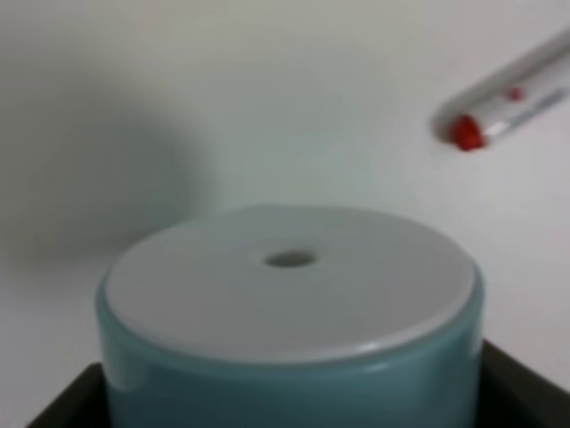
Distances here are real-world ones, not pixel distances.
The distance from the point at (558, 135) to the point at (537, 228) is 3.5 cm.
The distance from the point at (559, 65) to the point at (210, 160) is 12.0 cm.
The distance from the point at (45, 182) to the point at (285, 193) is 7.7 cm.
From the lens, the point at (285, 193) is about 18.5 cm away.
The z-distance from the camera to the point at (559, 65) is 18.2 cm.
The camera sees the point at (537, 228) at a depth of 20.5 cm.
